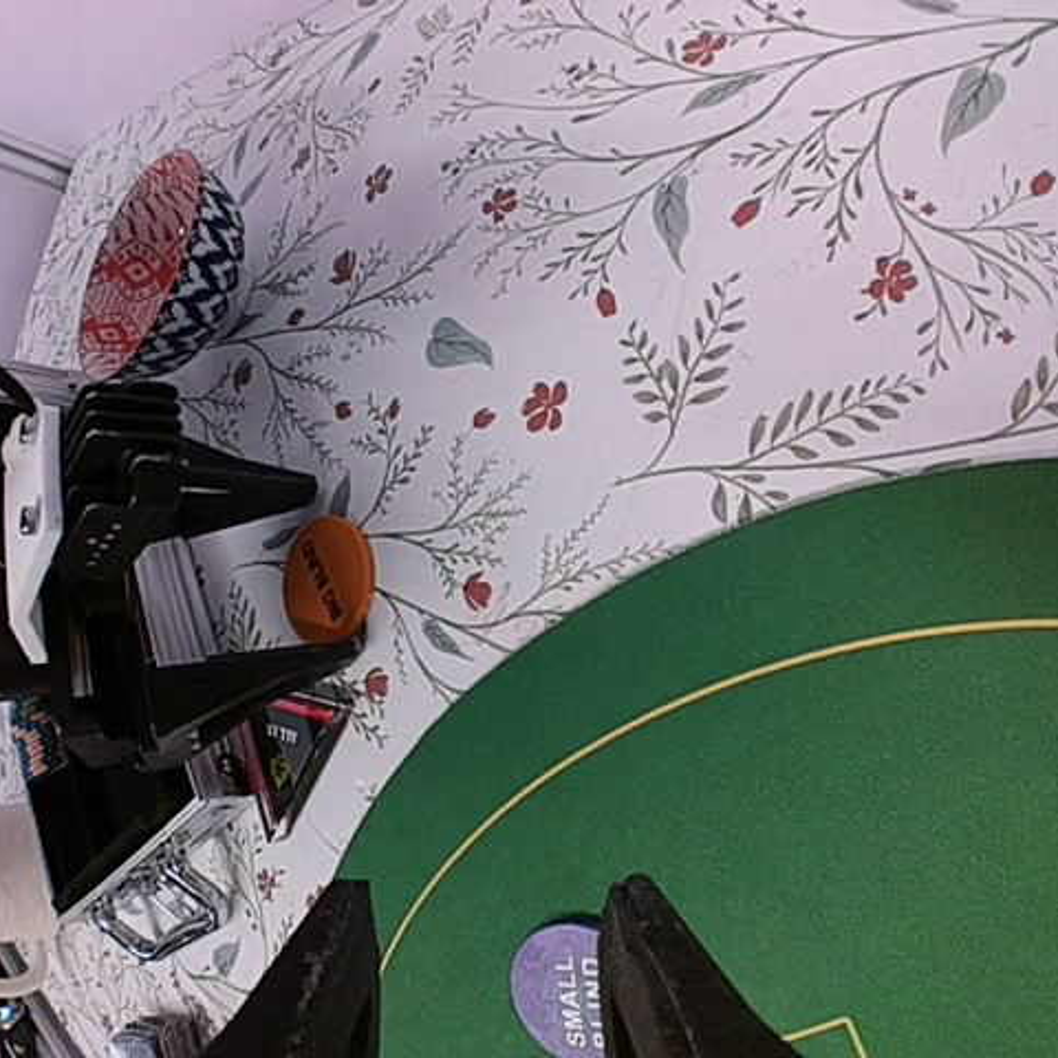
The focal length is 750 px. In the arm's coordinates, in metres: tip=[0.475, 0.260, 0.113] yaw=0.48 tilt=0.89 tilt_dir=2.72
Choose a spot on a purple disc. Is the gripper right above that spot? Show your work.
Purple disc: at (554, 968)
Spot straight below the gripper: (733, 798)
Gap right in the picture ≈ -0.051 m
Gap up in the picture ≈ -0.052 m
Picture right, in the arm's axes = (cos(yaw), sin(yaw)) = (cos(0.48), sin(0.48)) = (0.887, 0.462)
Picture up, in the arm's axes = (-sin(yaw), cos(yaw)) = (-0.462, 0.887)
Move = gap right * picture right + gap up * picture up = -0.051 * (0.887, 0.462) + (-0.052) * (-0.462, 0.887) = (-0.021, -0.070) m
Target = tip + move = (0.475, 0.260) + (-0.021, -0.070) = (0.454, 0.190) m
Distance to move = sqrt((-0.021)^2 + (-0.070)^2) = 0.073 m
Lined up (within 0.02 m)? 0.073 >= 0.02, so no
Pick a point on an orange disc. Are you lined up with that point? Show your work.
Orange disc: at (329, 578)
Spot straight below the gripper: (733, 798)
Gap right in the picture ≈ -0.145 m
Gap up in the picture ≈ 0.071 m
Picture right, in the arm's axes = (cos(yaw), sin(yaw)) = (cos(0.48), sin(0.48)) = (0.887, 0.462)
Picture up, in the arm's axes = (-sin(yaw), cos(yaw)) = (-0.462, 0.887)
Move = gap right * picture right + gap up * picture up = -0.145 * (0.887, 0.462) + 0.071 * (-0.462, 0.887) = (-0.161, -0.004) m
Target = tip + move = (0.475, 0.260) + (-0.161, -0.004) = (0.314, 0.256) m
Distance to move = sqrt((-0.161)^2 + (-0.004)^2) = 0.161 m
Lined up (within 0.02 m)? 0.161 >= 0.02, so no
